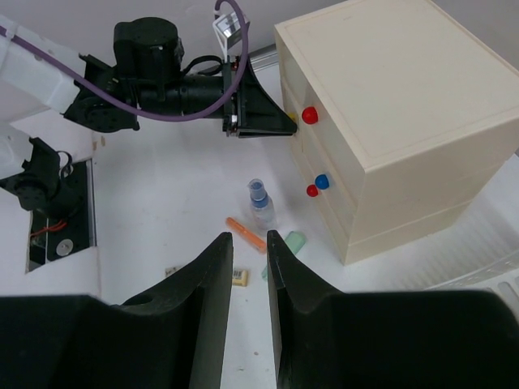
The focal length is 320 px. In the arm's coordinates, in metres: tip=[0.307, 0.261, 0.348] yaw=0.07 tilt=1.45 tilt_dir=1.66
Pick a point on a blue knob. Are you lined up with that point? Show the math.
Blue knob: at (321, 180)
Going straight down, the gripper lands at: (286, 344)
Offset right in the image: about 0.058 m
Offset up in the image: about 0.164 m
Image right, in the arm's axes = (cos(yaw), sin(yaw)) = (cos(0.07), sin(0.07)) = (0.998, 0.070)
Image up, in the arm's axes = (-sin(yaw), cos(yaw)) = (-0.070, 0.998)
Move = offset right * image right + offset up * image up = 0.058 * (0.998, 0.070) + 0.164 * (-0.070, 0.998) = (0.046, 0.168) m
Target = tip + move = (0.307, 0.261) + (0.046, 0.168) = (0.353, 0.429) m
Distance to move = sqrt(0.046^2 + 0.168^2) = 0.174 m
Lined up (within 0.02 m)? 0.174 >= 0.02, so no
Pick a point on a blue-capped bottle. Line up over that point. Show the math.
Blue-capped bottle: at (262, 206)
Going straight down, the gripper lands at: (286, 344)
Offset right in the image: about -0.019 m
Offset up in the image: about 0.154 m
Image right, in the arm's axes = (cos(yaw), sin(yaw)) = (cos(0.07), sin(0.07)) = (0.998, 0.070)
Image up, in the arm's axes = (-sin(yaw), cos(yaw)) = (-0.070, 0.998)
Move = offset right * image right + offset up * image up = -0.019 * (0.998, 0.070) + 0.154 * (-0.070, 0.998) = (-0.030, 0.152) m
Target = tip + move = (0.307, 0.261) + (-0.030, 0.152) = (0.277, 0.413) m
Distance to move = sqrt((-0.030)^2 + 0.152^2) = 0.155 m
Lined up to begin with (within 0.02 m)? 0.155 >= 0.02, so no
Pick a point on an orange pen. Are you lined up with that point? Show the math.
Orange pen: at (255, 241)
Going straight down, the gripper lands at: (286, 344)
Offset right in the image: about -0.039 m
Offset up in the image: about 0.141 m
Image right, in the arm's axes = (cos(yaw), sin(yaw)) = (cos(0.07), sin(0.07)) = (0.998, 0.070)
Image up, in the arm's axes = (-sin(yaw), cos(yaw)) = (-0.070, 0.998)
Move = offset right * image right + offset up * image up = -0.039 * (0.998, 0.070) + 0.141 * (-0.070, 0.998) = (-0.049, 0.138) m
Target = tip + move = (0.307, 0.261) + (-0.049, 0.138) = (0.258, 0.399) m
Distance to move = sqrt((-0.049)^2 + 0.138^2) = 0.146 m
Lined up (within 0.02 m)? 0.146 >= 0.02, so no
